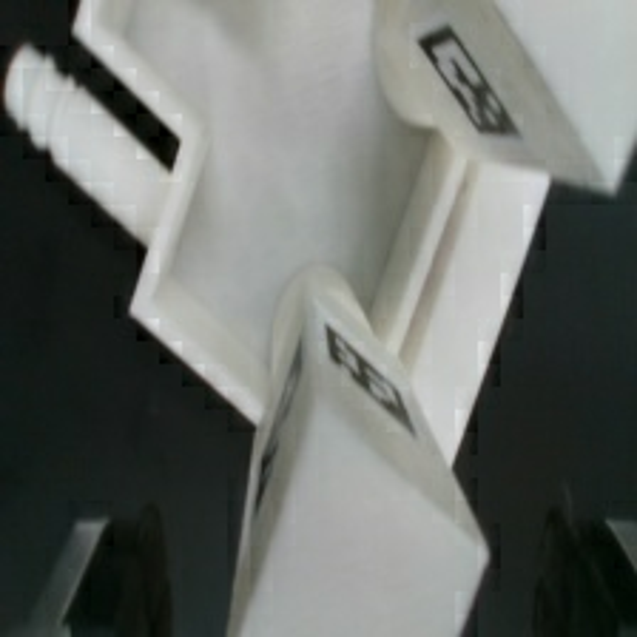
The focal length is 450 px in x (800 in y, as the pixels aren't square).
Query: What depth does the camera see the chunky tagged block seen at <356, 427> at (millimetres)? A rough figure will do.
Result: Close to 70 mm.
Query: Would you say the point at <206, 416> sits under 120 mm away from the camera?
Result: No
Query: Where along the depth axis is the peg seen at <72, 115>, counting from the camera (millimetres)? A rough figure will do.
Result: 129 mm.
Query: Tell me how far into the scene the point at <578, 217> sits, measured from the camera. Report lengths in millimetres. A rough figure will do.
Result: The depth is 169 mm.
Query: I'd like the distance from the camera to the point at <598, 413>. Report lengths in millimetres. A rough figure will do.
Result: 180 mm.
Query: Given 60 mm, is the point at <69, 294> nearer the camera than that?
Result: No
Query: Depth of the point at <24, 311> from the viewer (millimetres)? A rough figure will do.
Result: 149 mm.
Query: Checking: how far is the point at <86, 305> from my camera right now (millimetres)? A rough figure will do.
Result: Its depth is about 151 mm.
